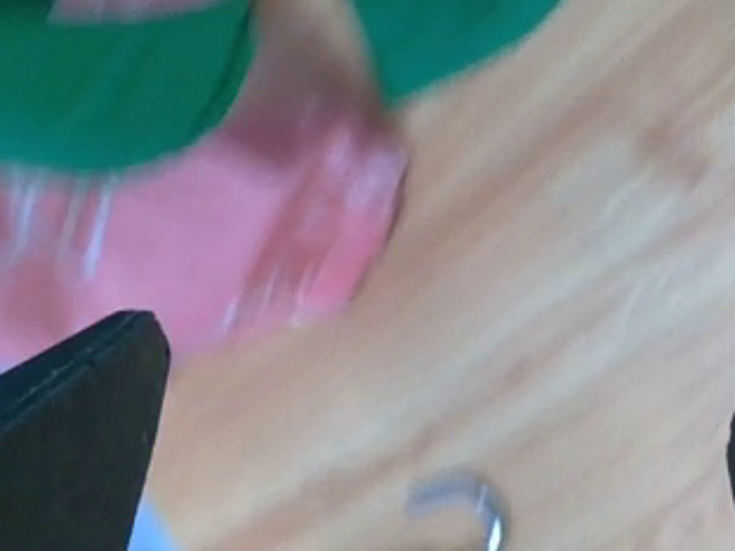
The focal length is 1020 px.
Prompt: i need the depth for pixel (177, 121)
Give it in millimeters.
Response: 207

Prompt: i need the depth for pixel (385, 81)
Give it in millimeters.
Response: 386

Prompt: i need the depth for pixel (366, 64)
Give it in millimeters.
Response: 392

Prompt: i need the depth for pixel (29, 512)
Give it in millimeters.
Response: 105

Prompt: i need the depth for pixel (330, 274)
Give it in millimeters.
Response: 394

Prompt: i need the depth for pixel (50, 269)
Give it in millimeters.
Response: 298

Prompt: How far off is pixel (639, 248) from whoever took this picture (millimeters)?
Response: 348

